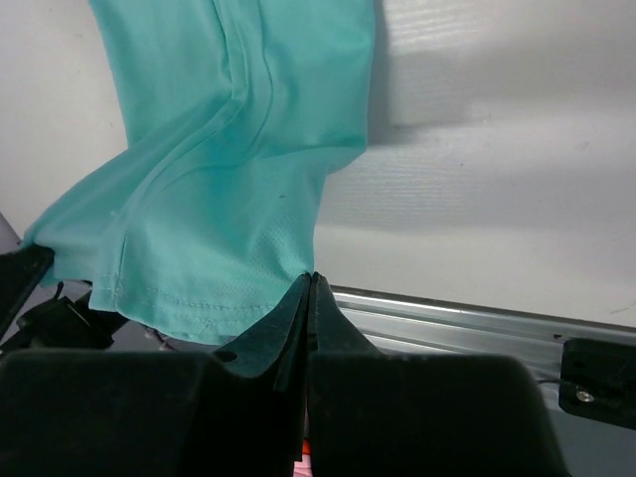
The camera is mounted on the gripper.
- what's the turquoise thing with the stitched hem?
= It's a piece of cloth, possibly a garment.
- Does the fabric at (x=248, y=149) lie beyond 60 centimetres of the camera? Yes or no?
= No
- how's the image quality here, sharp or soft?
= It's a bit soft and grainy, but the main things are still easy to make out.
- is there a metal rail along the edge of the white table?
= Yes, there is.
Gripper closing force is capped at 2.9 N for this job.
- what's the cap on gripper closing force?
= The closing force is capped at 2.9 N.
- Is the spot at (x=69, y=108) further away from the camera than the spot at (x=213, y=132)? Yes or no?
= Yes
